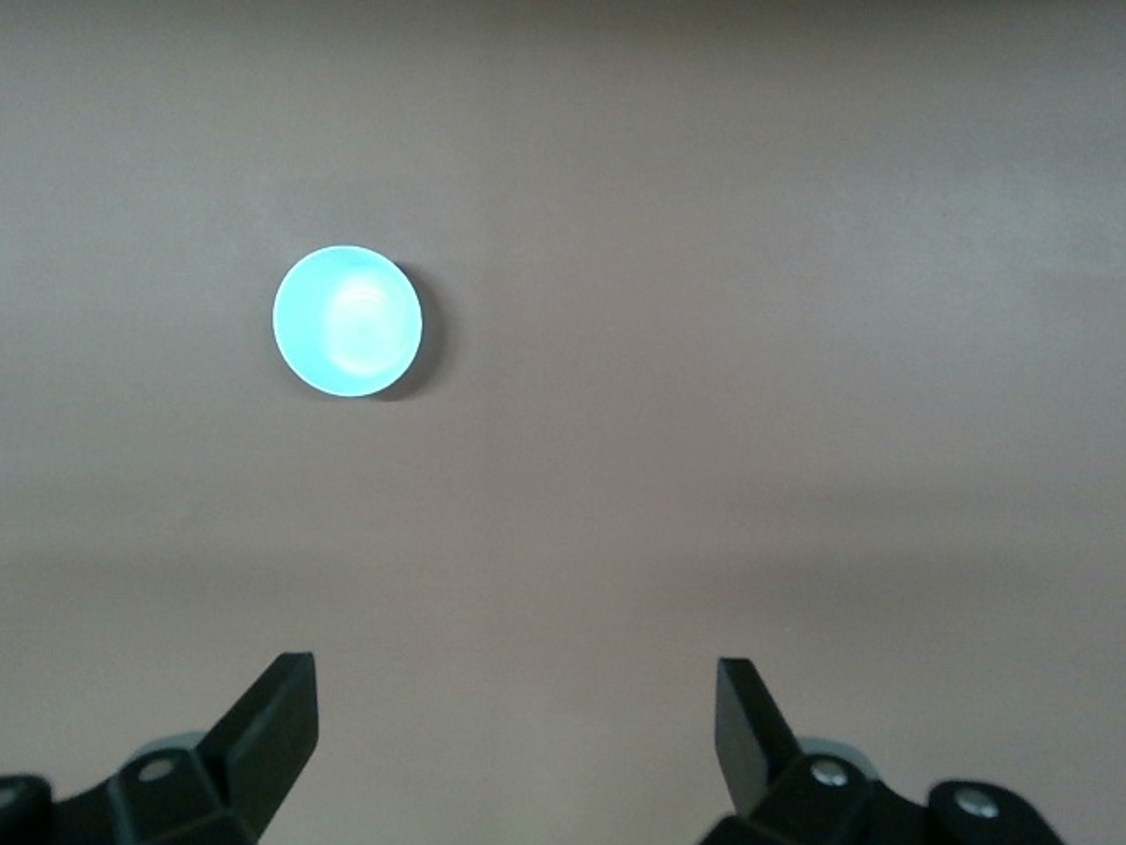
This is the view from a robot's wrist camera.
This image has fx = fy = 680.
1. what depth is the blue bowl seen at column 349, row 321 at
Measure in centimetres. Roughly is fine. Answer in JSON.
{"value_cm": 58}
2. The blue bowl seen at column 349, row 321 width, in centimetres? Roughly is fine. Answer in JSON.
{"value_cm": 12}
